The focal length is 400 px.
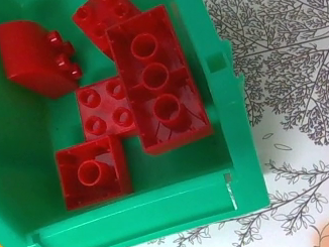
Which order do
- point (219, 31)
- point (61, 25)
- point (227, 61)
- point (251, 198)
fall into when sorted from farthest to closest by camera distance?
point (61, 25), point (219, 31), point (251, 198), point (227, 61)

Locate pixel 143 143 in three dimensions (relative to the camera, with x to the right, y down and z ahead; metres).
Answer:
(-0.009, 0.009, 0.175)

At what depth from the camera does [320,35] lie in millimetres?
214

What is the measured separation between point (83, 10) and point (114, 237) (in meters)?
0.126

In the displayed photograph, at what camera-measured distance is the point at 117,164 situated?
20.3 cm

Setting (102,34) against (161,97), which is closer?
(161,97)

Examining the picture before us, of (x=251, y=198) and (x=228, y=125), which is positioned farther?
(x=251, y=198)

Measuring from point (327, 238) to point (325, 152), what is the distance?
4.3 centimetres

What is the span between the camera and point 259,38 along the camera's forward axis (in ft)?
0.727

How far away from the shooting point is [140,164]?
222 mm

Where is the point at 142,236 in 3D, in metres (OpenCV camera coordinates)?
(-0.011, 0.052, 0.185)

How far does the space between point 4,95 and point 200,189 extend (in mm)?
112

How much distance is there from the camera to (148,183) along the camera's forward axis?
0.219m

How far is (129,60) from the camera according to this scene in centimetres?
18.8

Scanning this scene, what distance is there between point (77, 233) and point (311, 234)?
11.5cm

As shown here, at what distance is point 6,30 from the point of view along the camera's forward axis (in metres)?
0.204

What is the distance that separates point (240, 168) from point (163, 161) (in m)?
0.066

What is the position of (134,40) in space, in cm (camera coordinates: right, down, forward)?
(-1.4, -3.9, 18.5)

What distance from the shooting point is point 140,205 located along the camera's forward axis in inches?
6.93

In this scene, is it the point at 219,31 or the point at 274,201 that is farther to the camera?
the point at 219,31

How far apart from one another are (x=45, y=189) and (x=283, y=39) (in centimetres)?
15.4

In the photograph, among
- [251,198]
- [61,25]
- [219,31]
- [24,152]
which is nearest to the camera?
[251,198]

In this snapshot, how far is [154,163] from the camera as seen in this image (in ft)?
0.725
